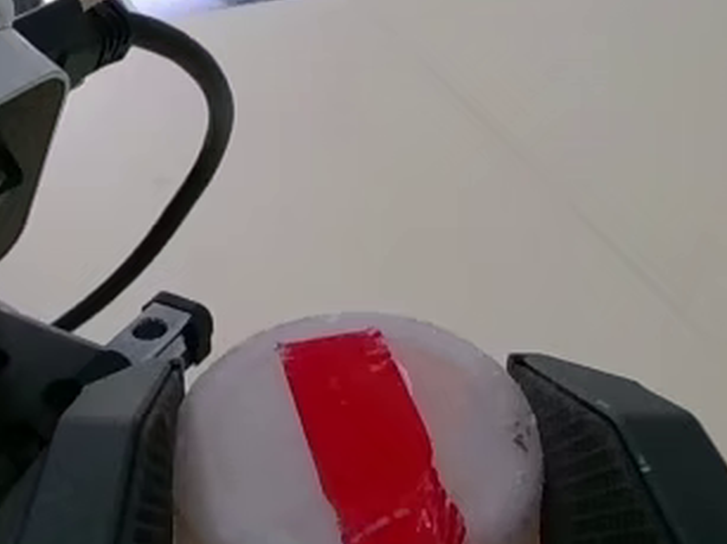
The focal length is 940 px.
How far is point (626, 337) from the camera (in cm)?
37.9
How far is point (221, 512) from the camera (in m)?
0.086
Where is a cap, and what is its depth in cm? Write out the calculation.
Position in the image: (351, 538)
Edge pixels: (178, 514), (536, 514)
Size in the image = 536 - 178 = 358 px
Actual size ~ 3.3 cm
Distance from the camera = focal length * actual size / size in the image = 940 * 3.3 / 358 = 8.7 cm
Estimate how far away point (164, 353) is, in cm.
16.6
